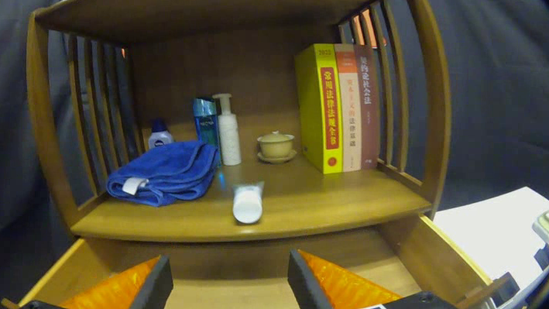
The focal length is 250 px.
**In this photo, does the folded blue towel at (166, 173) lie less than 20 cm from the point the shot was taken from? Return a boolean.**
False

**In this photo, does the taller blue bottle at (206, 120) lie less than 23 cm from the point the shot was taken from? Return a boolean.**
False

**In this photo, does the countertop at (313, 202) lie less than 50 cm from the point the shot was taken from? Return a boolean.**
True

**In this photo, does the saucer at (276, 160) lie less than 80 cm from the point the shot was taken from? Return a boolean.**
True

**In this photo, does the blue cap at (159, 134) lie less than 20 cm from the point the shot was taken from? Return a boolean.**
False

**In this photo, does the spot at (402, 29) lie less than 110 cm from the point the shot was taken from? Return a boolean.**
True

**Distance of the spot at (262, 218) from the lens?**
32.1 cm.

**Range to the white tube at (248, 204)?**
30.1 cm.

